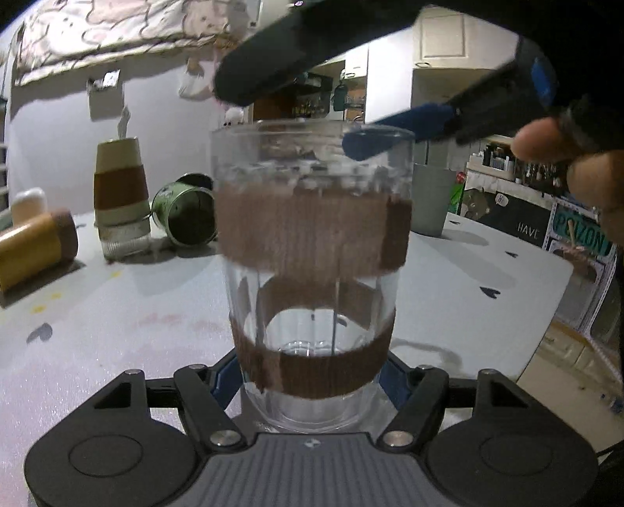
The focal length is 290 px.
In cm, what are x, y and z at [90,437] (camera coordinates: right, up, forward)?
(-5.3, -4.2, 4.4)

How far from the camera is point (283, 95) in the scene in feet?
10.775

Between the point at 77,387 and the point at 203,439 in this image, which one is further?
the point at 77,387

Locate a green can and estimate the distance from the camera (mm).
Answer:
(187,215), 329 mm

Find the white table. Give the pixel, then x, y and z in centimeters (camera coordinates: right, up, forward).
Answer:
[116, 313], at (-15.9, -4.4, 19.6)

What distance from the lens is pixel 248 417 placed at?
0.126m

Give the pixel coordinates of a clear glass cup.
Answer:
(312,273)

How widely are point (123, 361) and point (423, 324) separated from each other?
21.9cm

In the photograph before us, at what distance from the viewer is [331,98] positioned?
2887mm

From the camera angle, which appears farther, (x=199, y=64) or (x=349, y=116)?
(x=349, y=116)

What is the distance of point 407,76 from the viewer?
1611mm

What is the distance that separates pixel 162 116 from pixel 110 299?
42.78 inches

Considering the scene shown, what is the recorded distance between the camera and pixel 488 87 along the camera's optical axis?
0.333ft

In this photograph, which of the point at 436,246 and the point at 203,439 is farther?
the point at 436,246

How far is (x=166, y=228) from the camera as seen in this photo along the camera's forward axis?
0.306 meters

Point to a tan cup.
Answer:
(34, 250)

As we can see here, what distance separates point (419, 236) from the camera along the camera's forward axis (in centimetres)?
44.1

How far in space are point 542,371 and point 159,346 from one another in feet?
5.420

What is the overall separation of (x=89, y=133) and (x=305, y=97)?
2.863m

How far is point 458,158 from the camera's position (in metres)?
1.963

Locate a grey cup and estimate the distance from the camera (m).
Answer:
(430, 199), 0.427 m

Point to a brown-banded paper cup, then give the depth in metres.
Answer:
[120,195], 0.284 metres

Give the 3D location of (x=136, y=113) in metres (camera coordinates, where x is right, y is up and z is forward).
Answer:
(-0.697, 0.587, 0.933)
